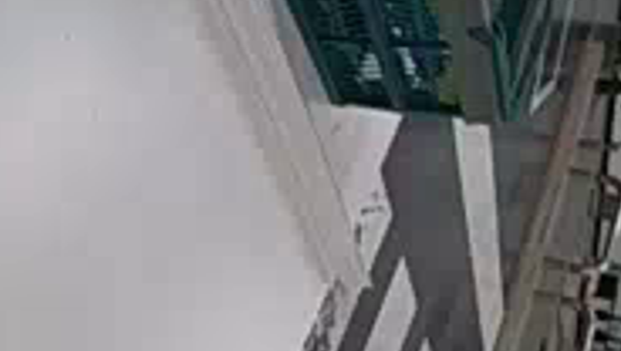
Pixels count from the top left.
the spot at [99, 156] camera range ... 42 cm.
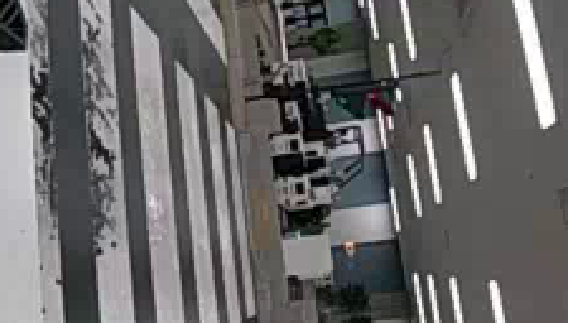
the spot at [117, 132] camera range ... 294 cm.
